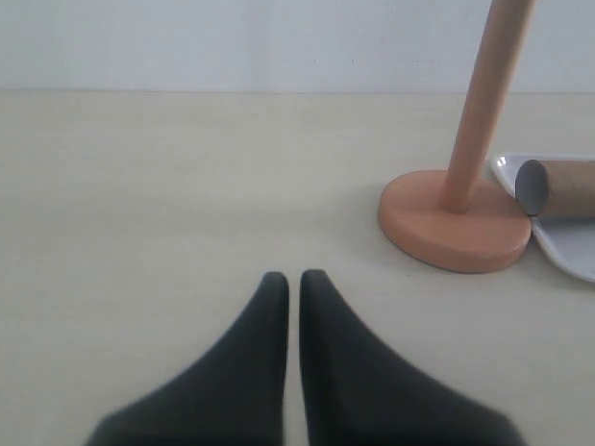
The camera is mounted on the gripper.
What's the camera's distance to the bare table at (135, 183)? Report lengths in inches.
Approximately 18.8 inches.
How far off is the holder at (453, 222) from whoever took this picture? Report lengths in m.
The camera is 0.407 meters from the holder at (453, 222).
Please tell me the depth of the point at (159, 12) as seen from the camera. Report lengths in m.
Approximately 0.592 meters.
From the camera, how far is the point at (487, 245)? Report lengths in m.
The depth is 0.385 meters.
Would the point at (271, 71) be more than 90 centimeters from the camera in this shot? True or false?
false
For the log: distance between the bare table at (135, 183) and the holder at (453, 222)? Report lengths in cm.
My estimate is 30.8 centimeters.
